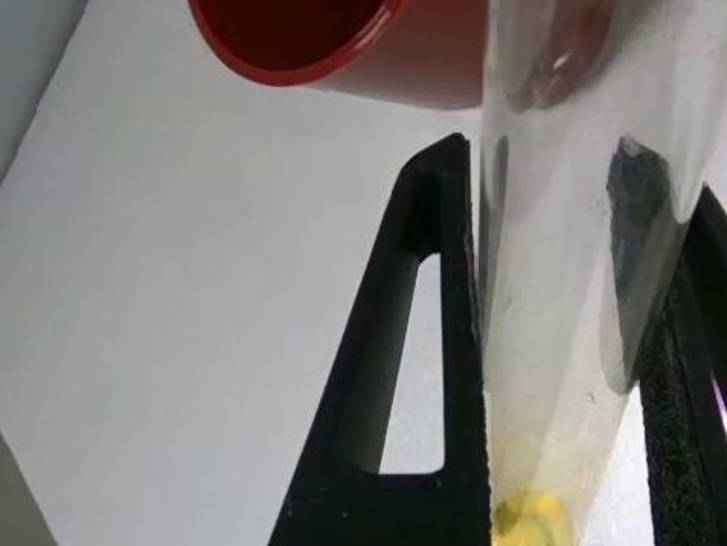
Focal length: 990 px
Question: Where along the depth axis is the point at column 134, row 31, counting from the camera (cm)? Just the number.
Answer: 42.2

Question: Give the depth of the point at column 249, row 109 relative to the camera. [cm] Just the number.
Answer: 37.4

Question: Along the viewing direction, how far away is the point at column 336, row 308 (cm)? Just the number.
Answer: 34.3

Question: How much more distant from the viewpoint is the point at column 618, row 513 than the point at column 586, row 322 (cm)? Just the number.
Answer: 16.9

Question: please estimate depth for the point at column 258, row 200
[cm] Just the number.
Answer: 37.1

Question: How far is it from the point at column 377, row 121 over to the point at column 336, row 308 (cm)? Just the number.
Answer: 6.6

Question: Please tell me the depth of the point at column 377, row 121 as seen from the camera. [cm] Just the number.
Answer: 33.0

